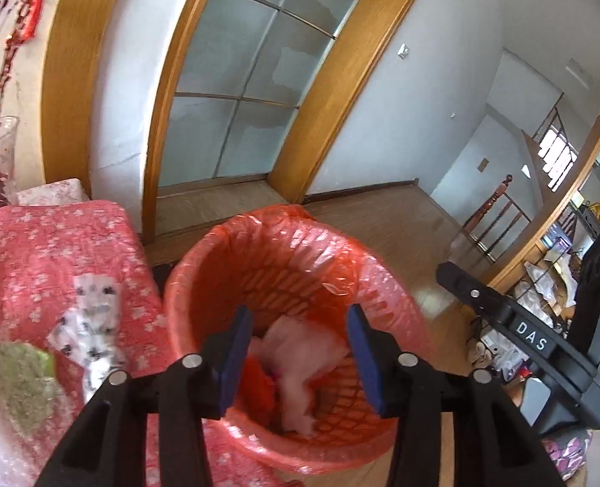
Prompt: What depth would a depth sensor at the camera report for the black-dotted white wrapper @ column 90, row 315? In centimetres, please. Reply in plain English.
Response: Looking through the camera, the black-dotted white wrapper @ column 90, row 315 is about 13.7 cm away.

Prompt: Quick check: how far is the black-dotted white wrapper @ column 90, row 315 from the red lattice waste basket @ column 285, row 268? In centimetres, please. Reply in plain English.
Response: The black-dotted white wrapper @ column 90, row 315 and the red lattice waste basket @ column 285, row 268 are 26.2 cm apart.

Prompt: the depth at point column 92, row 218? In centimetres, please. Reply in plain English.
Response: In this image, the depth of point column 92, row 218 is roughly 20.7 cm.

